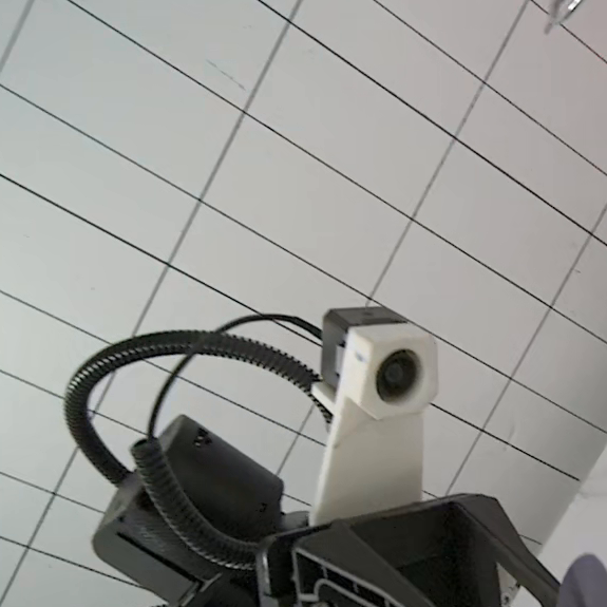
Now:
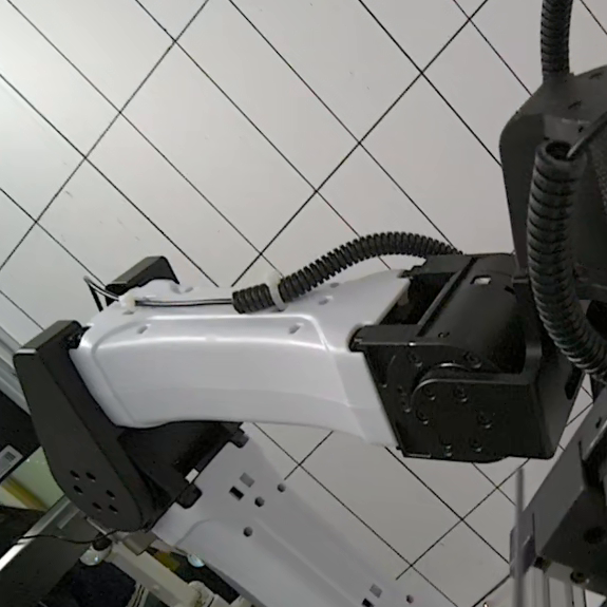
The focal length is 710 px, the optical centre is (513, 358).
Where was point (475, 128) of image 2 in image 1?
[235, 299]
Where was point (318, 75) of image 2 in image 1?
[57, 302]
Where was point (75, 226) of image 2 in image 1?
out of view
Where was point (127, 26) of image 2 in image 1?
out of view
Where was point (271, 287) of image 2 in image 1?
moved
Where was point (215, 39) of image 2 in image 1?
out of view
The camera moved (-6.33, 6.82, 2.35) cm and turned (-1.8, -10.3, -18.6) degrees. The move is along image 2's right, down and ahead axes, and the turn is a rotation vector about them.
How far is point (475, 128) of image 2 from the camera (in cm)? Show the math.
Match in image 1: (235, 299)
Lens distortion: small, but non-square pixels can throw off triangulation
Depth ≈ 64.5 cm
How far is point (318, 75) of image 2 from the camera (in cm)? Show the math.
Match in image 1: (57, 302)
Lens distortion: small, but non-square pixels can throw off triangulation
Depth ≈ 62.9 cm
